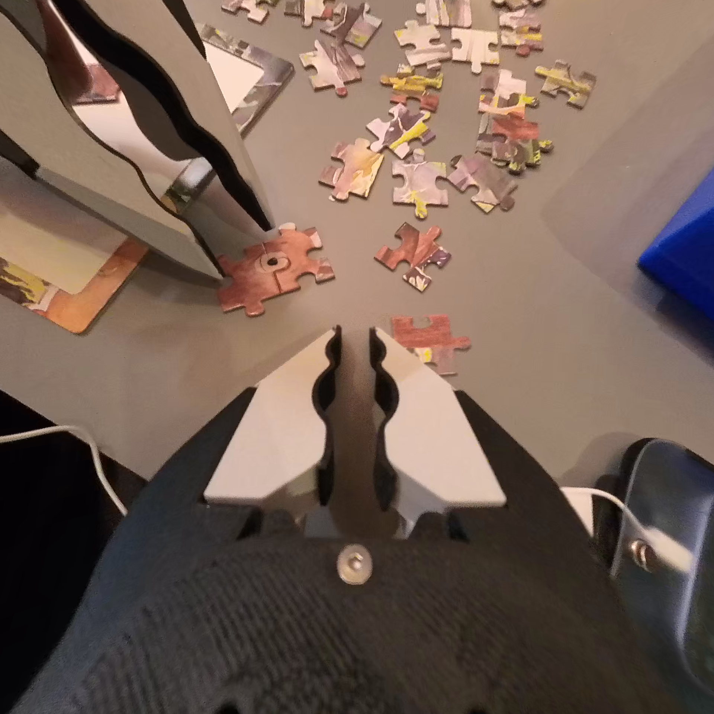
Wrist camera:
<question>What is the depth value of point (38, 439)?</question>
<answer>about 15.3 cm</answer>
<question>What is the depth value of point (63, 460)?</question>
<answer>about 16.4 cm</answer>
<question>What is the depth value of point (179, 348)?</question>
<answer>about 15.3 cm</answer>
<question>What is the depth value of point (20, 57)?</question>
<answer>about 8.7 cm</answer>
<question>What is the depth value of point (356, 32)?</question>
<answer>about 21.3 cm</answer>
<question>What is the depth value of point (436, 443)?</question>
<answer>about 7.6 cm</answer>
